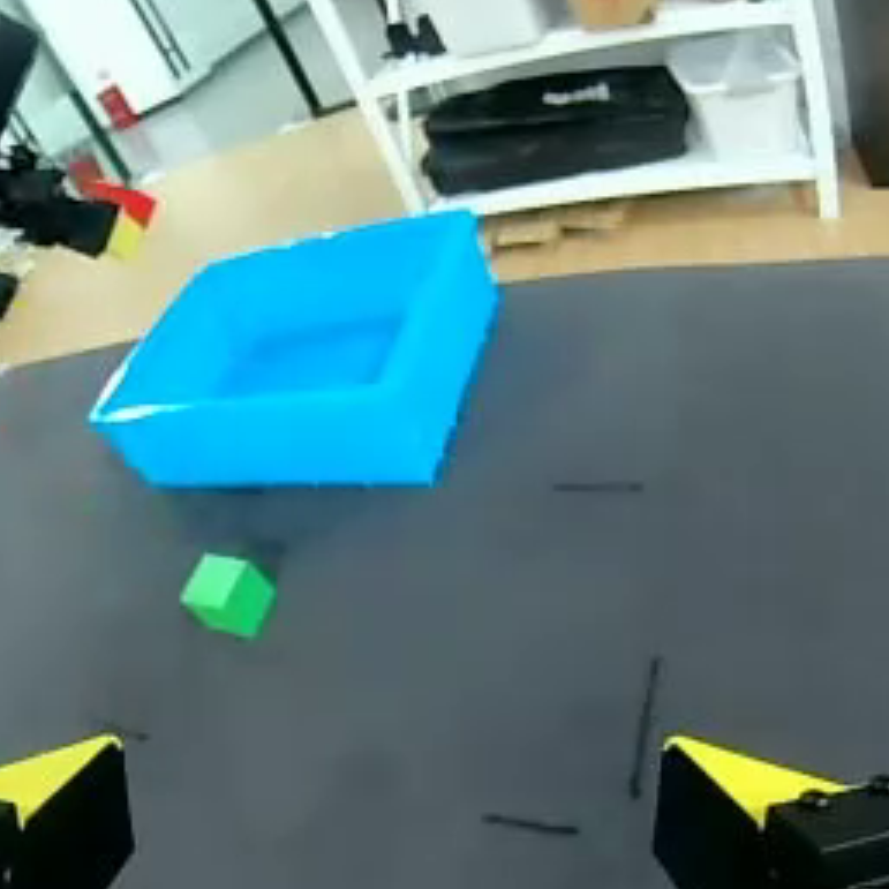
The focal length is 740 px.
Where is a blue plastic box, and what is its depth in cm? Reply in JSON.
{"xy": [313, 358], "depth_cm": 51.4}
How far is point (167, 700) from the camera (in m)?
0.363
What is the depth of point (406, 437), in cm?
36.1
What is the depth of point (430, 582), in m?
0.350
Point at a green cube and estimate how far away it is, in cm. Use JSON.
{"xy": [230, 593], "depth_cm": 35.5}
